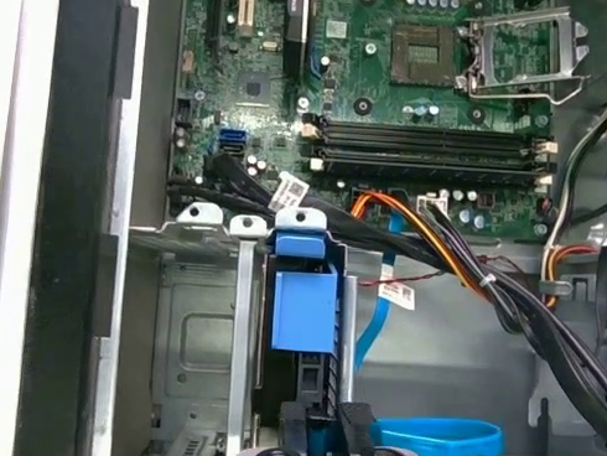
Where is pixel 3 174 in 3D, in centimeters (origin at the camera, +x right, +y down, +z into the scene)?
(-20.1, -3.6, 32.1)

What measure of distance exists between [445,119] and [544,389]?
17.3 cm

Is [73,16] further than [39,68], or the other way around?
[39,68]

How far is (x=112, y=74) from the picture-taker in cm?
15.5

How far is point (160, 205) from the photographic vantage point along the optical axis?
28.0cm

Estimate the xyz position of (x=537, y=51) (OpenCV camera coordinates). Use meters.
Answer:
(0.156, -0.118, 0.331)

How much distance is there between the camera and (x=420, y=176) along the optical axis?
0.998 ft

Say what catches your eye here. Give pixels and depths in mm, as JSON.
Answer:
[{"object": "drive cage", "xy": [192, 355], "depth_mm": 312}, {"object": "disk", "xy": [302, 312], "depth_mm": 164}]

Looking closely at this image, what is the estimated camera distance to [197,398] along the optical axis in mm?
308

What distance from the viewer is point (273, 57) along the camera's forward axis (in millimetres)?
321

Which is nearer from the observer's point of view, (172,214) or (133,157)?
(133,157)

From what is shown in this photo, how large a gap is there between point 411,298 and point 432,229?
0.130ft

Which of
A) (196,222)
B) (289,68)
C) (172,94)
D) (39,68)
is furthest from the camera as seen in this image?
(39,68)

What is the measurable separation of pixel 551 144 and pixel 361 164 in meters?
0.122

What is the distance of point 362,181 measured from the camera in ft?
1.015

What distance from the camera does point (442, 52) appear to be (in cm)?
32.6

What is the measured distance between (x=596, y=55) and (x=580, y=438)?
0.737 feet

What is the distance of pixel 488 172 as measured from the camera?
0.957ft
